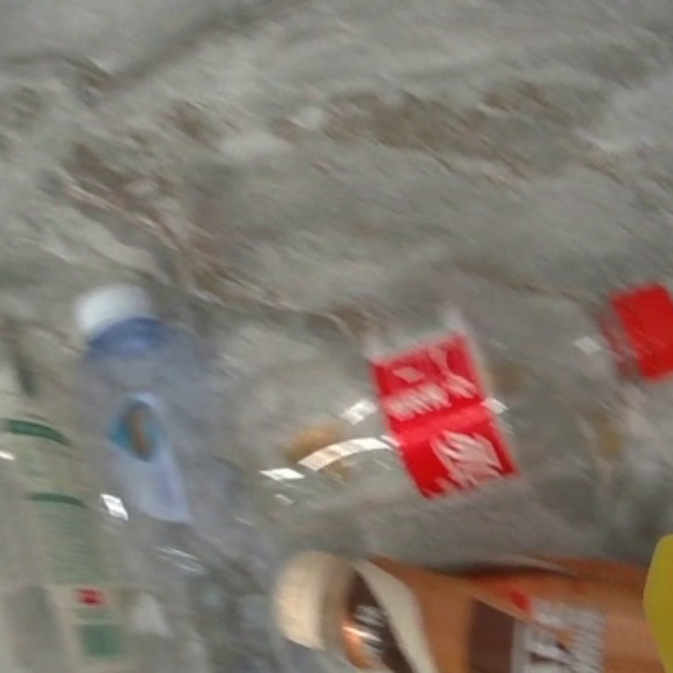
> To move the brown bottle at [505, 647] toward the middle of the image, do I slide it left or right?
left
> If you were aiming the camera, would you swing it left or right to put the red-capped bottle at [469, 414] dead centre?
right
